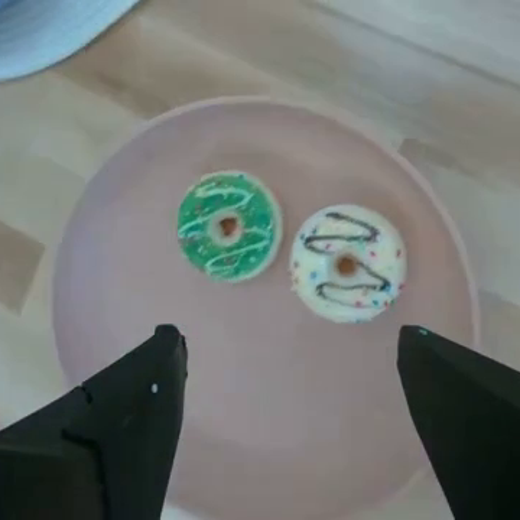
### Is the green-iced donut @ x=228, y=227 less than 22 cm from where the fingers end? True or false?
true

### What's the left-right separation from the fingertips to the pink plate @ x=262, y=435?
0.4 cm to the left

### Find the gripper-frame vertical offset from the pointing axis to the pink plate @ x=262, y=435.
10.3 cm down

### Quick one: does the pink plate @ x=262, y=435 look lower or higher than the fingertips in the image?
lower

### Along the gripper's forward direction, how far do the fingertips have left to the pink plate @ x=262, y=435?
8.9 cm

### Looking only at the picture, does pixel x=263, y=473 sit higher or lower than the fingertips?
lower

